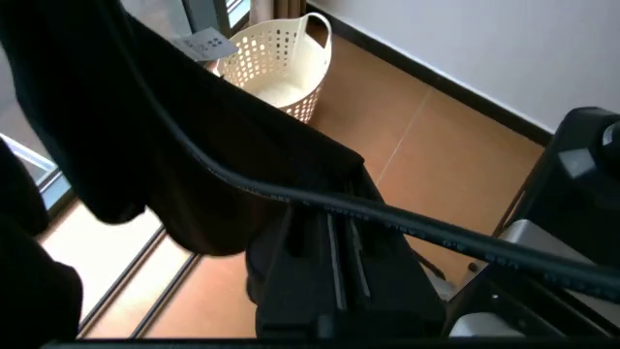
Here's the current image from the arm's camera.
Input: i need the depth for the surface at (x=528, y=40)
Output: The surface at (x=528, y=40) has a depth from the camera of 1.14 metres.
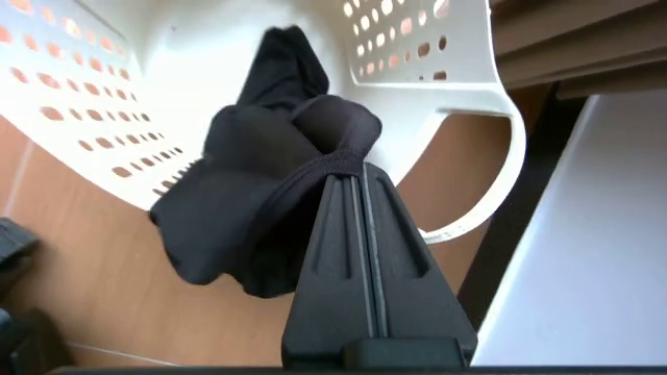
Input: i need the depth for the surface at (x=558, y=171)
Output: The surface at (x=558, y=171) has a depth from the camera of 0.64 metres.
